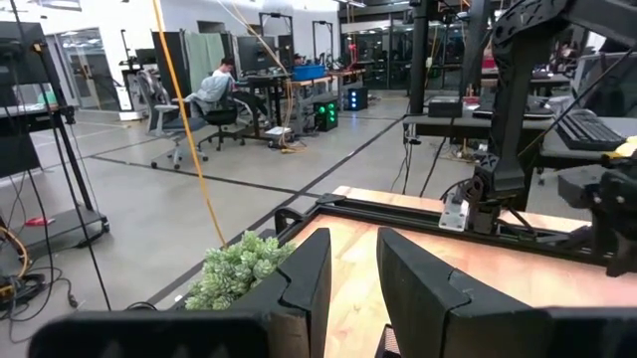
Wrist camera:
(1) how far between pixel (332, 20) and pixel (116, 141)
Report lengths in feet.
Solution: 13.3 feet
(2) i need the depth for pixel (325, 21)
Report lengths in feet.
Solution: 17.9 feet
(3) Could you figure out which of pixel (324, 138) and pixel (78, 170) is farther away?
Solution: pixel (324, 138)
(4) What distance is pixel (315, 98) from the camera at in feet?
Solution: 16.8 feet
(5) how far between pixel (324, 138) and pixel (78, 170)
Report lengths in feet.
Solution: 10.0 feet
(6) how far is pixel (303, 99) from pixel (315, 98) in real life
Report lengths in feet.
Solution: 0.7 feet
